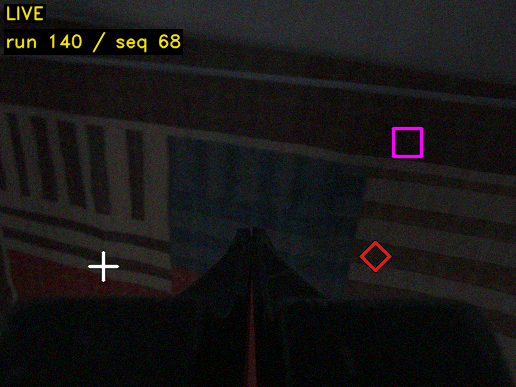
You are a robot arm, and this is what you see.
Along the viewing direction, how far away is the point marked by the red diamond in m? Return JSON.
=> {"estimate_m": 0.177}
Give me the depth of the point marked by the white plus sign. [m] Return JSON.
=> {"estimate_m": 0.231}
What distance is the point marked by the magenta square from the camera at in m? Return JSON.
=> {"estimate_m": 0.156}
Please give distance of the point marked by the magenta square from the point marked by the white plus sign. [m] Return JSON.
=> {"estimate_m": 0.199}
